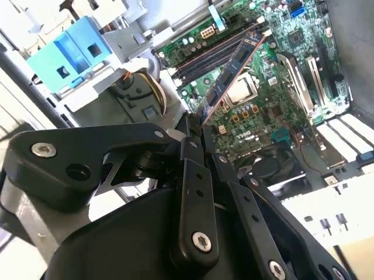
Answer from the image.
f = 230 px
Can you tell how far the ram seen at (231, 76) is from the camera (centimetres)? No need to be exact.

About 15 cm.

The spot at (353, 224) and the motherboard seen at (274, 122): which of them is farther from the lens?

The spot at (353, 224).

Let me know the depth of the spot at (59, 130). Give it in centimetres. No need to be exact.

About 8 cm.

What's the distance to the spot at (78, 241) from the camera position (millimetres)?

About 55 mm.

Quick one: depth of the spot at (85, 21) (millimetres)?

About 209 mm.

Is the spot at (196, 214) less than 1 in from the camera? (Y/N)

N.

